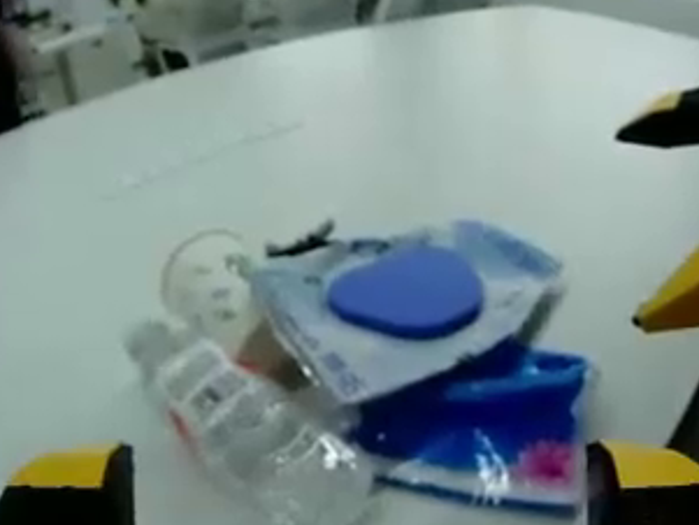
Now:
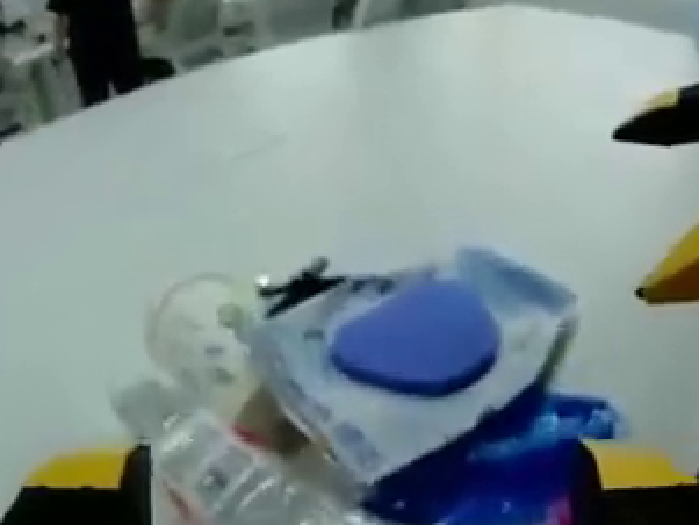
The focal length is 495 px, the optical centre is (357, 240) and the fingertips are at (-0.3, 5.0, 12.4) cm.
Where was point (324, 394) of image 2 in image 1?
[316, 328]
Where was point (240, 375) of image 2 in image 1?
[242, 313]
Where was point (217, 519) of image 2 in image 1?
[210, 435]
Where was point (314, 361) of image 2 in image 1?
[310, 301]
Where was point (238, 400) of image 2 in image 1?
[238, 335]
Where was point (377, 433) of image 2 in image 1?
[360, 363]
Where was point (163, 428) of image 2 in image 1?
[169, 359]
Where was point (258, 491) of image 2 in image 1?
[250, 411]
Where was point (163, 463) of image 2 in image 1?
[167, 385]
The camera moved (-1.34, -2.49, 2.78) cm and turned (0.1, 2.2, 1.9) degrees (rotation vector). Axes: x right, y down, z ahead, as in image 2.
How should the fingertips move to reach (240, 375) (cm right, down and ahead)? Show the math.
Same point in image 1: (242, 313)
Lens distortion: too large to triangulate
Estimated depth ≈ 23.9 cm
Right of the camera ≈ -5.9 cm
Down from the camera ≈ 6.8 cm
Offset = (right, down, depth) − fingertips = (-5.9, 6.8, 23.9) − (-0.3, 5.0, 12.4) = (-5.6, 1.8, 11.5) cm
If I closed now, would that point be between the fingertips? no
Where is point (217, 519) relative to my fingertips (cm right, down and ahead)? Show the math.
Same point in image 1: (210, 435)
Lens distortion: too large to triangulate
Estimated depth ≈ 17.4 cm
Right of the camera ≈ -5.8 cm
Down from the camera ≈ 11.5 cm
Offset = (right, down, depth) − fingertips = (-5.8, 11.5, 17.4) − (-0.3, 5.0, 12.4) = (-5.5, 6.5, 5.0) cm
If I closed now, would that point be between the fingertips? no
